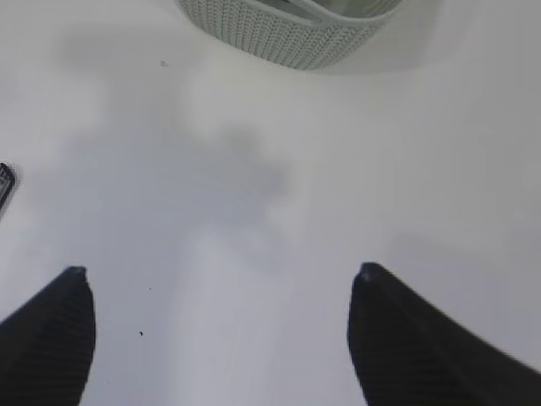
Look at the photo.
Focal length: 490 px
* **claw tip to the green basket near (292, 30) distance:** 19.9 cm.
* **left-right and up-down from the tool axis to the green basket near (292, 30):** Right 4.6 cm, then up 3.3 cm.
